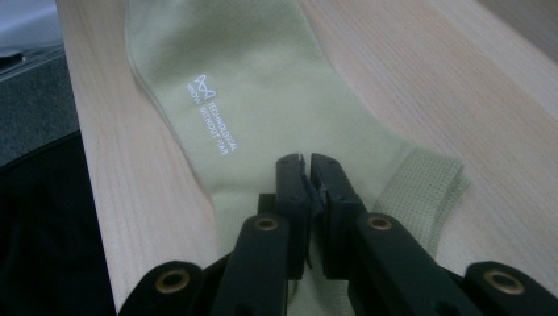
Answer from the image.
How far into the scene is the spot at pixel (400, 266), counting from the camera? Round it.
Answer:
6 centimetres
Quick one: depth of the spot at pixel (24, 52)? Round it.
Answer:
100 centimetres
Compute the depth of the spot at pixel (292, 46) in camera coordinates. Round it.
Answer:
14 centimetres
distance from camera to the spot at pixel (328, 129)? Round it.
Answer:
13 centimetres
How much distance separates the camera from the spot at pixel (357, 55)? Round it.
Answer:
14 centimetres
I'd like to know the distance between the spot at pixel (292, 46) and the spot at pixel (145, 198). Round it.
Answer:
10 centimetres
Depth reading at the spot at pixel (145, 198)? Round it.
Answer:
12 centimetres
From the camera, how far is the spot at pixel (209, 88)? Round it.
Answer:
14 centimetres
